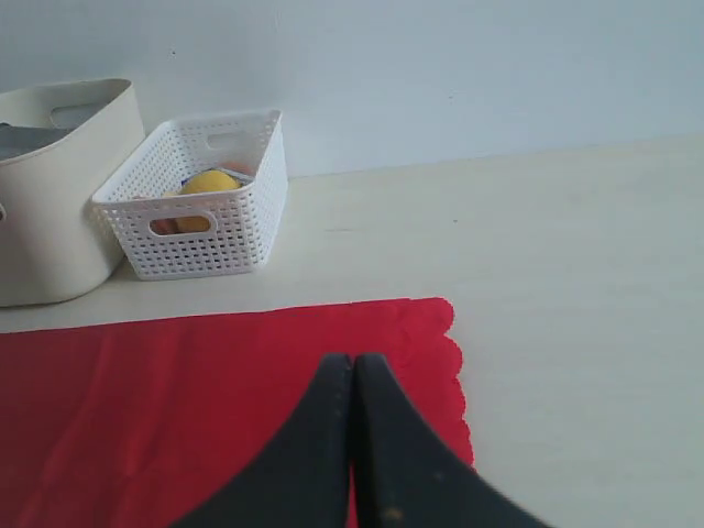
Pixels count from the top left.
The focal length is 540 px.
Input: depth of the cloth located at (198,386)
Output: 15.0 in
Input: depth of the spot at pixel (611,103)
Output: 25.1 in
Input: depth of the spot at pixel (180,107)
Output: 25.4 in
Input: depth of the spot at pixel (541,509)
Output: 11.3 in
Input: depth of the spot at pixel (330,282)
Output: 19.0 in
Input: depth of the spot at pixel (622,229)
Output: 19.8 in
